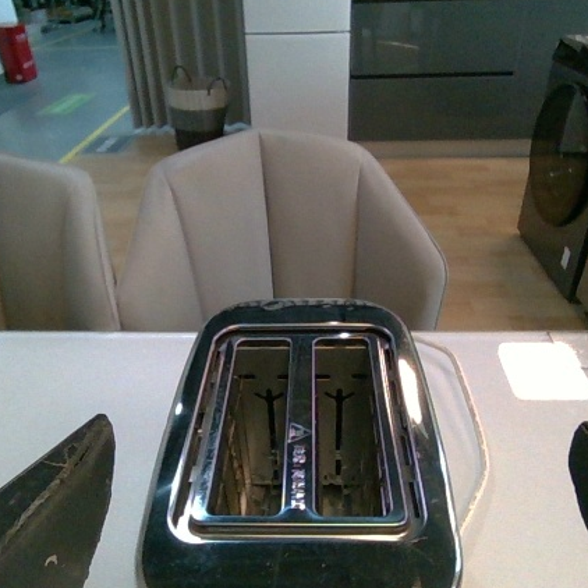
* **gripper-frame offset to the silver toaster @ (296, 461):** left by 8 mm; down by 138 mm; forward by 132 mm
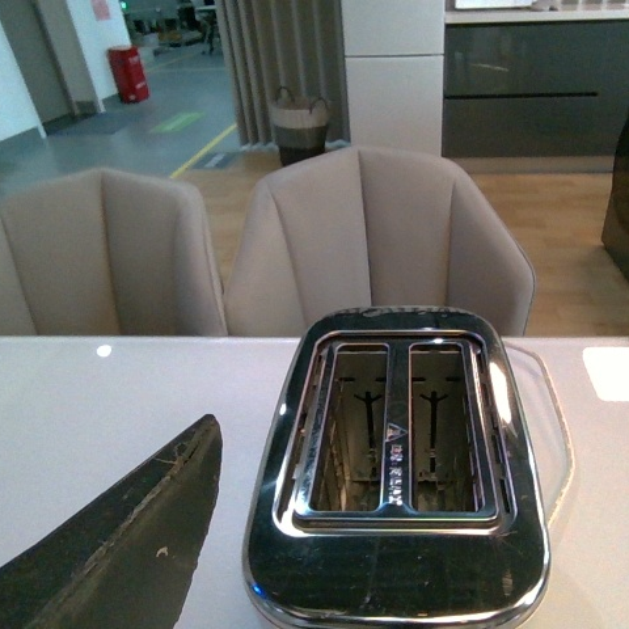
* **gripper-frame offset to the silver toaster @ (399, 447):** left by 4 mm; down by 137 mm; forward by 140 mm
